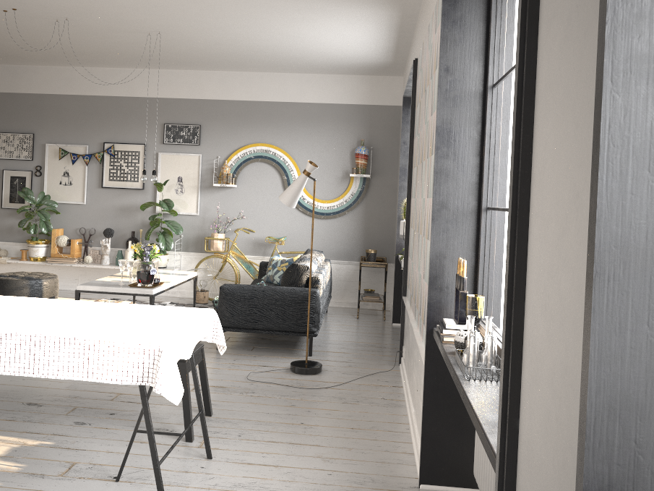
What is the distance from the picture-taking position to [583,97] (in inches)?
40.9

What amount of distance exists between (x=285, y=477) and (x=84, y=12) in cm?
454

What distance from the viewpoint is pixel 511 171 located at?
4.58ft

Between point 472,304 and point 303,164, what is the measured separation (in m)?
5.92

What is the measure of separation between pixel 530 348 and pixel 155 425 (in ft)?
10.0

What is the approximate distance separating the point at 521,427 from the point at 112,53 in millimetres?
7254

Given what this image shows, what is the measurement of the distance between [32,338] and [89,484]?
86 cm

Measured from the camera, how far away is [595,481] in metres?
0.89

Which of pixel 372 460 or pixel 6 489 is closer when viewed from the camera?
pixel 6 489

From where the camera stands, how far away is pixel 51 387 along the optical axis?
4.48m

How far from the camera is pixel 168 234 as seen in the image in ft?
26.8

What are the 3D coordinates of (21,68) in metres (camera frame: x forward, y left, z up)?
(8.43, 4.14, 2.39)

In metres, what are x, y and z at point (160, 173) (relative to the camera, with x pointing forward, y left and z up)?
(8.37, 2.21, 0.96)

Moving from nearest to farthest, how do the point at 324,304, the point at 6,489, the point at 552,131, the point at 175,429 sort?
the point at 552,131 → the point at 6,489 → the point at 175,429 → the point at 324,304

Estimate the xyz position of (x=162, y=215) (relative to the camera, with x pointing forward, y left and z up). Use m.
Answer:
(8.43, 2.18, 0.40)

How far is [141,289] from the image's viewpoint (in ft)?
18.8

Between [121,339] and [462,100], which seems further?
[462,100]

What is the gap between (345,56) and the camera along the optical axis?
7.04 m

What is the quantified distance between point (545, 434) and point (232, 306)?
4.61 m

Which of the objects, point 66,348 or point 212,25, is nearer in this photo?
point 66,348

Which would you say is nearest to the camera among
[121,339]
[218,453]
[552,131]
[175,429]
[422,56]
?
[552,131]

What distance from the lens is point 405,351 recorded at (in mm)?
5300

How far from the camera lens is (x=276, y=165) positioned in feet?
27.1
